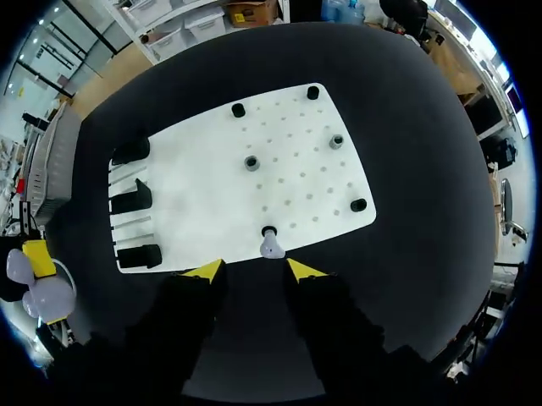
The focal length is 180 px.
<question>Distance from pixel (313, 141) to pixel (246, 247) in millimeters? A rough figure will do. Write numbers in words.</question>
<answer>one hundred thirteen millimetres</answer>
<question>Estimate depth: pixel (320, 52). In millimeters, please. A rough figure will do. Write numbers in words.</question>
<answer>one hundred seventy-nine millimetres</answer>
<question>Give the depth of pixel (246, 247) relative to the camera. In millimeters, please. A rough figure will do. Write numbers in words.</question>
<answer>one hundred forty-nine millimetres</answer>
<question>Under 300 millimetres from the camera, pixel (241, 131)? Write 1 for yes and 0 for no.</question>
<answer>1</answer>
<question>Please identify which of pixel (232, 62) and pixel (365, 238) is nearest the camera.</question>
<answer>pixel (365, 238)</answer>
